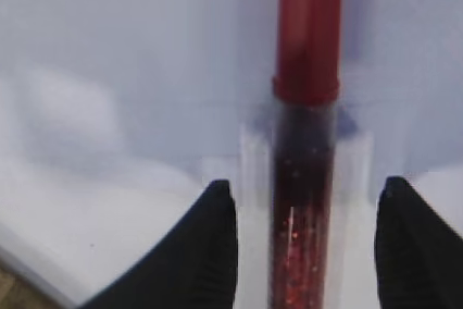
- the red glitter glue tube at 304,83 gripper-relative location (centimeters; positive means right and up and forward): [+0.0, +2.9, -0.4]
